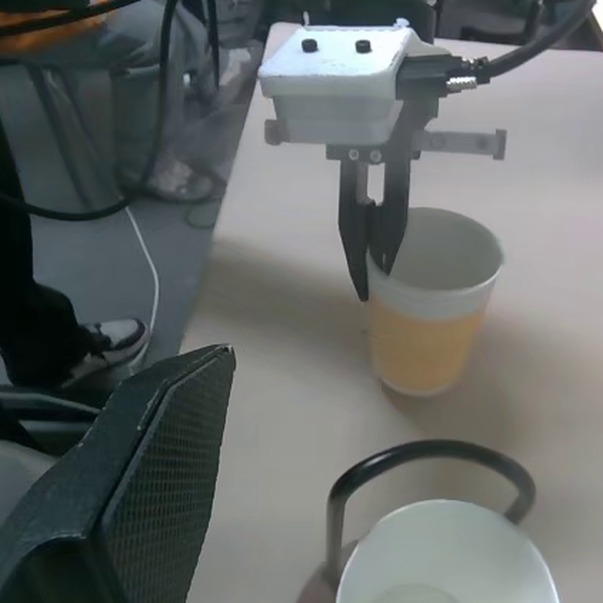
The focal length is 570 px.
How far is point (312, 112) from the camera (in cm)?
18.9
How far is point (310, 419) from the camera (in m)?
0.324
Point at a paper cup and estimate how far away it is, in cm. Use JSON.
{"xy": [427, 309], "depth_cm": 27.9}
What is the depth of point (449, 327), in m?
0.290
